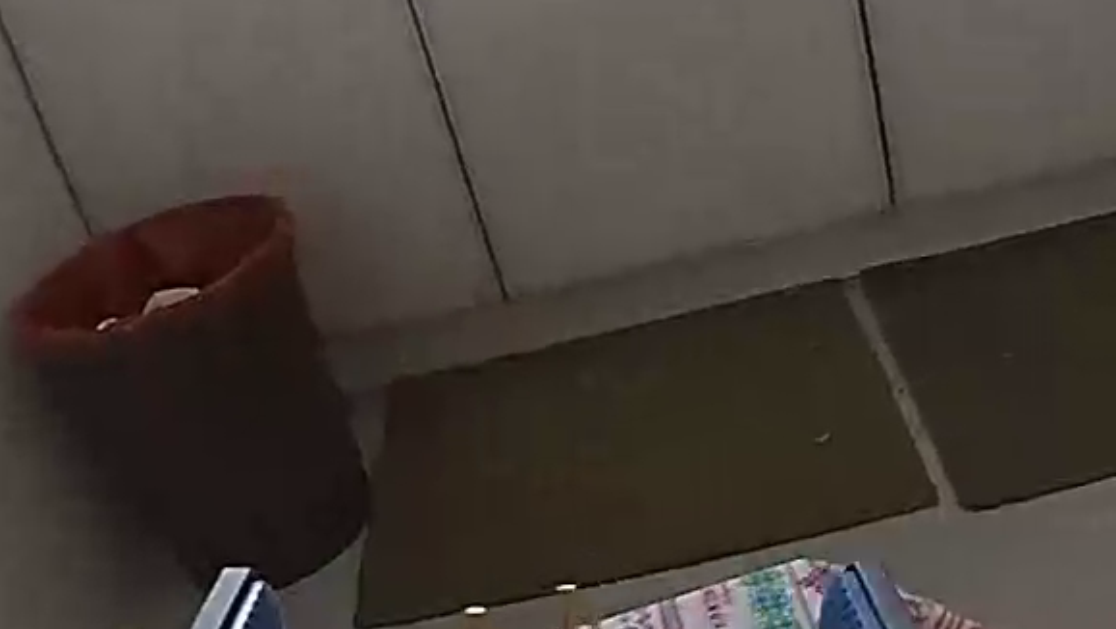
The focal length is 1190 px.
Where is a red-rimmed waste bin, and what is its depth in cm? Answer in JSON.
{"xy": [207, 406], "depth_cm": 92.9}
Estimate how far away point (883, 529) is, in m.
0.892
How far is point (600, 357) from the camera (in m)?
1.205
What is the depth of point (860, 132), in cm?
110.2
